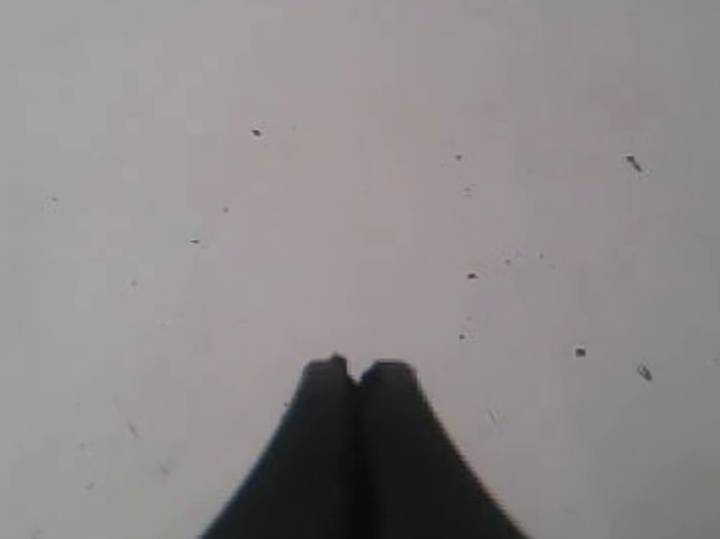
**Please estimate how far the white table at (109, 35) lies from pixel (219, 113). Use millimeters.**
~84 millimeters.

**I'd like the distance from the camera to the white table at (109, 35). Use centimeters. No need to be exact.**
~43 centimeters.

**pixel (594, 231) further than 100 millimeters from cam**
Yep.

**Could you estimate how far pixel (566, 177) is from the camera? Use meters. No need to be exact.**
~0.33 meters.

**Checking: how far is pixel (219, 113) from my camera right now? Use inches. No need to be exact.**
~15 inches.

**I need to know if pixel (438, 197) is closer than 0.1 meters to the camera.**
Nope.

